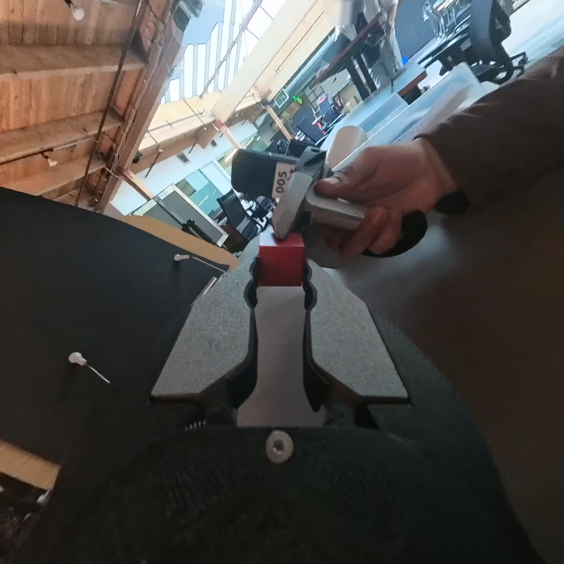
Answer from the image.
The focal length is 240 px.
Report the depth value at the spot at (323, 285). Use feet. Number only. 0.4
The spot at (406, 74) and the spot at (33, 47): distance in feet? Number only. 12.9
how far between the spot at (363, 95) and the spot at (547, 48)
Use feet. Number only. 5.4
Of the two, the spot at (276, 314) and the spot at (33, 47), which one is farther back? spot at (33, 47)
How far is the spot at (363, 95) from me, looking through this camera in feet? Number only. 7.5
Give the depth of the spot at (434, 39) relative to the camera. Use feet. Number only. 14.6
